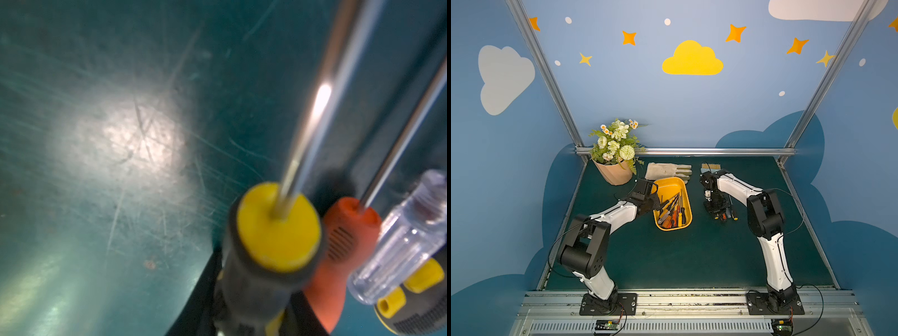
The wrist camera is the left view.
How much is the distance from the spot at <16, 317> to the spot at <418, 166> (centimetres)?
about 23.8 cm

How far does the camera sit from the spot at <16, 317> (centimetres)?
about 13.8 cm

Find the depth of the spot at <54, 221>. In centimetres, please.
about 8.2 cm

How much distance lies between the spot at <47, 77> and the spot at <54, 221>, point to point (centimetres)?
about 5.6 cm

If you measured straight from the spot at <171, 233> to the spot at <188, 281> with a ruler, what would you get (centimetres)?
about 4.2 cm

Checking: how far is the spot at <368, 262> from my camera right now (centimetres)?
about 7.8 cm

